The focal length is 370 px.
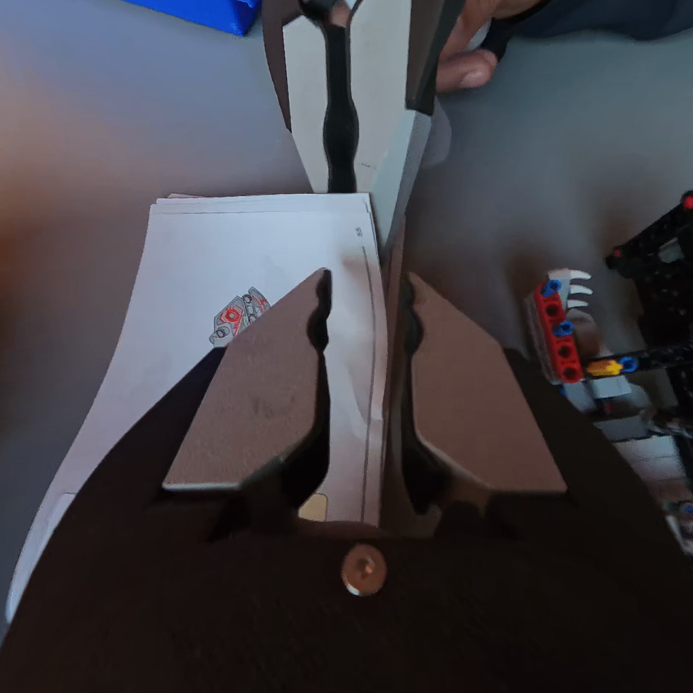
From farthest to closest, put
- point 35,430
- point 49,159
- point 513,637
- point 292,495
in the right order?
point 49,159, point 35,430, point 292,495, point 513,637

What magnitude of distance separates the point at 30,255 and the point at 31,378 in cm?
6.4

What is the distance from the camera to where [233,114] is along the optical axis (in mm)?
206

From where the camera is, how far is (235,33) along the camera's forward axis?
0.21 meters

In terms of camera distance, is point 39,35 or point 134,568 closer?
point 134,568

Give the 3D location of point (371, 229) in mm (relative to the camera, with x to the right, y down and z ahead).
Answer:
(11, -48, 143)

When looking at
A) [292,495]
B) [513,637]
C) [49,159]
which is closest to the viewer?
[513,637]

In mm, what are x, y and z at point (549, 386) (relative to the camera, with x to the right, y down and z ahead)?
(46, 8, 82)

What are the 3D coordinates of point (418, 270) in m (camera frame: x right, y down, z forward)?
(0.038, -0.040, 0.183)

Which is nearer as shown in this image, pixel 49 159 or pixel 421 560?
pixel 421 560

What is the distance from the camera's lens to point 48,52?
22.0 cm

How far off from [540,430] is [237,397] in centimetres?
6.3

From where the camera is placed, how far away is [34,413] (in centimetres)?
18.2

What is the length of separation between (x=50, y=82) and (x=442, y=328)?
0.28 metres

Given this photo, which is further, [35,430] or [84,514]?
[35,430]

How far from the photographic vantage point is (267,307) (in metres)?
0.18

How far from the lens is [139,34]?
0.722 ft

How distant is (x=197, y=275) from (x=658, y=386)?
22.6 cm

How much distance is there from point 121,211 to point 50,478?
130 millimetres

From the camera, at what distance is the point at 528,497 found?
64 mm

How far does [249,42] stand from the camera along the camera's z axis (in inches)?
8.47

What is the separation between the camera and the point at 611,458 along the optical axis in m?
0.07
